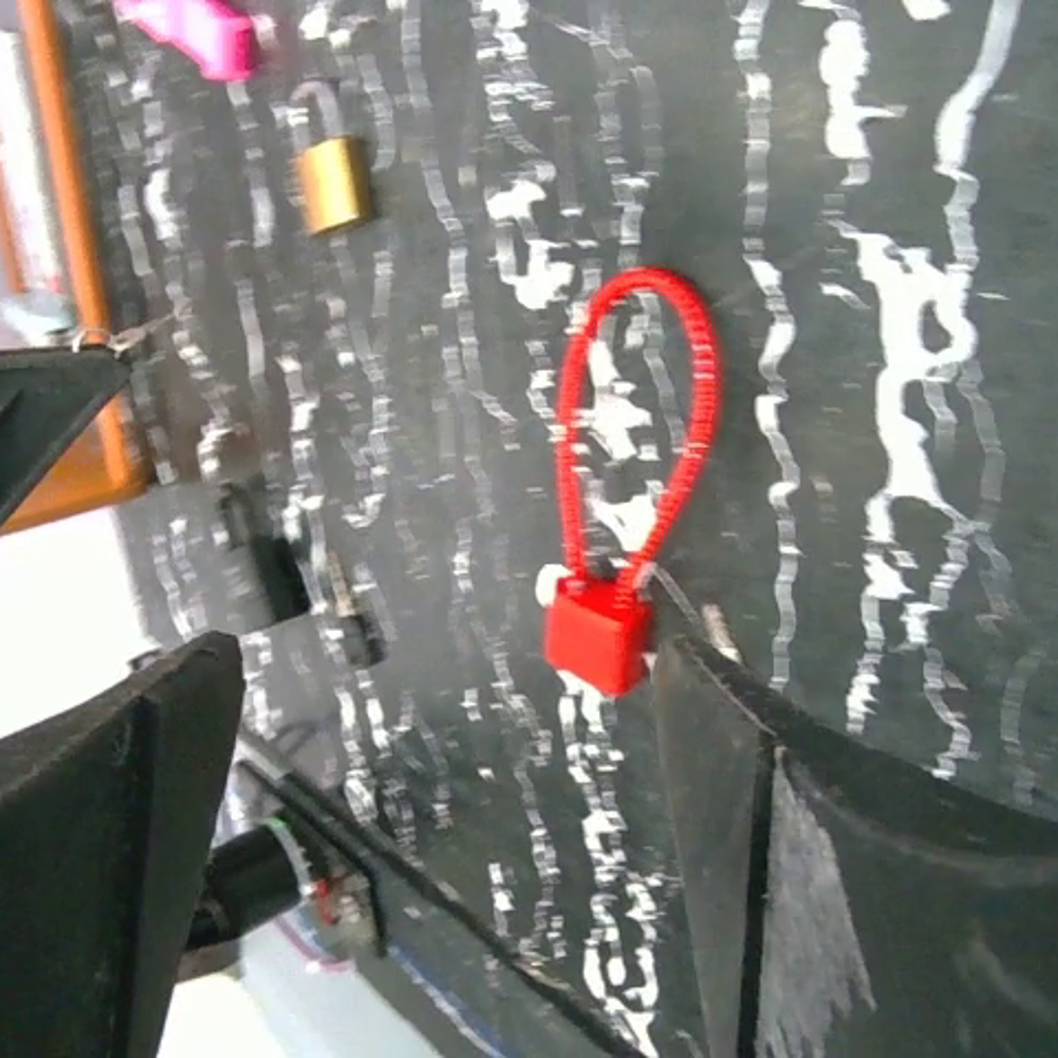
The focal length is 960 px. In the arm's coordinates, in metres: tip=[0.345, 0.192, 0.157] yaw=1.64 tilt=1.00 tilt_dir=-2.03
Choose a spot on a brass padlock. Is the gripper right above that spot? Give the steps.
Brass padlock: at (329, 188)
Going straight down, the gripper lands at: (926, 462)
Gap right in the image ≈ -0.245 m
Gap up in the image ≈ 0.045 m
Image right, in the arm's axes = (cos(yaw), sin(yaw)) = (cos(1.64), sin(1.64)) = (-0.069, 0.998)
Image up, in the arm's axes = (-sin(yaw), cos(yaw)) = (-0.998, -0.069)
Move = gap right * image right + gap up * image up = -0.245 * (-0.069, 0.998) + 0.045 * (-0.998, -0.069) = (-0.028, -0.248) m
Goal = tip + move = (0.345, 0.192) + (-0.028, -0.248) = (0.317, -0.056) m
Length of the move = sqrt((-0.028)^2 + (-0.248)^2) = 0.250 m
Lined up (within 0.02 m)? 0.250 >= 0.02, so no
